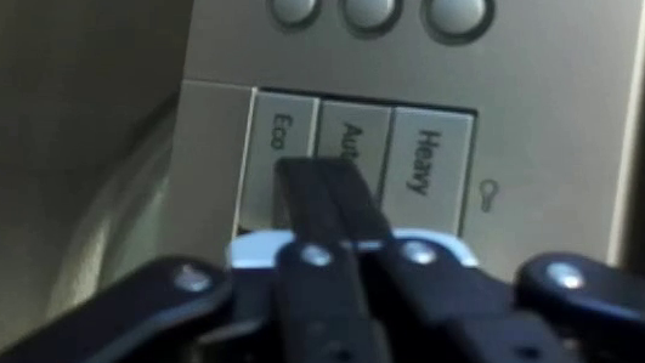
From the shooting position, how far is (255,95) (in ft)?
0.640

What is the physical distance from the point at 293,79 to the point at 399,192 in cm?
3.3

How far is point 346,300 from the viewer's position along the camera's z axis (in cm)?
11.8

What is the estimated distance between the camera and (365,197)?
153mm

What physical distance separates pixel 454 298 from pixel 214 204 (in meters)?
0.088

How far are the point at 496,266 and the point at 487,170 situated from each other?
1.8 centimetres

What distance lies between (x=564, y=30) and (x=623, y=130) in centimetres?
2.0

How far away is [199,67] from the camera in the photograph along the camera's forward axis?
0.201 metres

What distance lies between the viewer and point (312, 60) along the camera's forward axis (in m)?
0.189

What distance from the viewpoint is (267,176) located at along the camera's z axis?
193 millimetres

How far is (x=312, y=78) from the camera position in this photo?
0.189 metres

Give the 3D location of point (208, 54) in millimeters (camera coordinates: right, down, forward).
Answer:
(-26, -29, 200)

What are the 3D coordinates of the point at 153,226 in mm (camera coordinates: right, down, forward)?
(-43, 12, 226)

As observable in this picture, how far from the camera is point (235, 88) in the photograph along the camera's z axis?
197mm

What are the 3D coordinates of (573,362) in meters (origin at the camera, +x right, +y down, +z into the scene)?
(0.026, 0.019, 0.105)

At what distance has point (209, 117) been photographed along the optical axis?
0.200 metres

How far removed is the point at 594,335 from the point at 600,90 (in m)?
0.057
